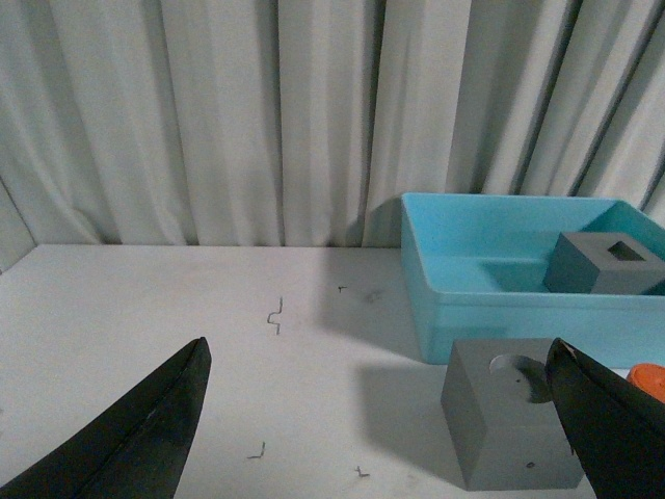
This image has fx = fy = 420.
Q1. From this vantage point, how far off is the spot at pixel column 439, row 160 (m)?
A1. 0.566 m

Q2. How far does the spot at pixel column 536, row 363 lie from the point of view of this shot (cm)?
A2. 34.0 cm

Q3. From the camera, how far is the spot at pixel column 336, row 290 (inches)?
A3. 22.0 in

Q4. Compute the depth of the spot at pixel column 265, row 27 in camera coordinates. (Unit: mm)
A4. 483 mm

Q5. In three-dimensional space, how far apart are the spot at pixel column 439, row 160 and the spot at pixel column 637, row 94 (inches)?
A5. 10.1 in

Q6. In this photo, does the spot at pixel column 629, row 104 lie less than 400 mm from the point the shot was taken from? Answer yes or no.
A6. No

